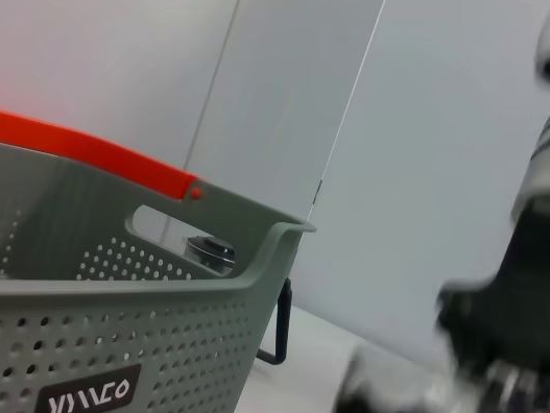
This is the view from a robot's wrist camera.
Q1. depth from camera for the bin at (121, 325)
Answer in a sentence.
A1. The photo places the bin at (121, 325) at a depth of 28.8 cm.

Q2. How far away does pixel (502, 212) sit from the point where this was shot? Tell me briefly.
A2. The depth of pixel (502, 212) is 91.4 cm.

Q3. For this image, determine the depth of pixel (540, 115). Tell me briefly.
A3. Along the camera's viewing axis, pixel (540, 115) is 90.6 cm out.

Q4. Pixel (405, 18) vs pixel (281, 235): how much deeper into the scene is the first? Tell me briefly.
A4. The range offset of pixel (405, 18) beyond pixel (281, 235) is 64.4 cm.

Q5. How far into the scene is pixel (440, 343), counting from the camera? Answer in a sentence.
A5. From the viewpoint of this photo, pixel (440, 343) is 93.3 cm away.

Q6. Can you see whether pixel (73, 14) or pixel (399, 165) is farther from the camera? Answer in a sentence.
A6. Between pixel (73, 14) and pixel (399, 165), the more distant from the lens is pixel (399, 165).

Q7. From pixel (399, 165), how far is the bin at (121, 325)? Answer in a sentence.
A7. The bin at (121, 325) lies at a distance from pixel (399, 165) of about 76.3 cm.

